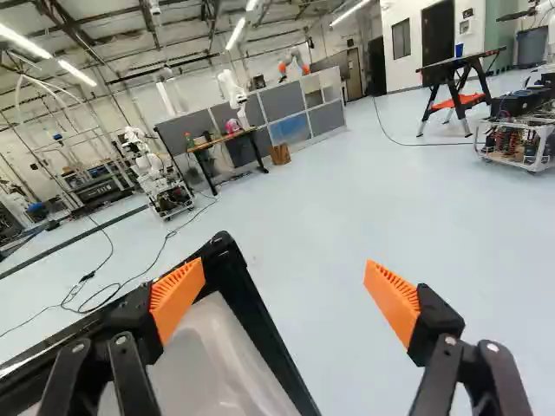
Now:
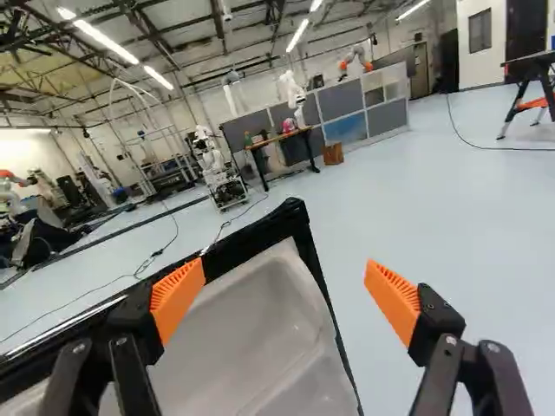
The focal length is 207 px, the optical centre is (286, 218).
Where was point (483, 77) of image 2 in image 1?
[405, 81]
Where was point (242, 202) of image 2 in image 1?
[188, 209]
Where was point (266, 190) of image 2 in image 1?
[215, 194]
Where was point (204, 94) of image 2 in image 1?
[135, 91]
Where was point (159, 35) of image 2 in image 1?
[77, 26]
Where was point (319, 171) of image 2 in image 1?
[268, 171]
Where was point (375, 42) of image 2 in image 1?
[312, 46]
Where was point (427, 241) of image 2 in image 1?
[364, 232]
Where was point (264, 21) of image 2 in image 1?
[200, 16]
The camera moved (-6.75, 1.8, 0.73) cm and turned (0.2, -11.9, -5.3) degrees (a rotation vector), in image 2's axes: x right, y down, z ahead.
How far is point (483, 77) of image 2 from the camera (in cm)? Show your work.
Match in image 1: (405, 81)
Lens distortion: too large to triangulate
Depth ≈ 574.3 cm
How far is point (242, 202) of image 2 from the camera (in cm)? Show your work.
Match in image 1: (188, 209)
Lens distortion: small
With the camera's turn undone = (188, 209) rotated by (-0.2, 11.9, 5.3) degrees = (238, 204)
Parallax in x = 238 - 242 = -4 px, too small to triangulate
Depth ≈ 326.3 cm
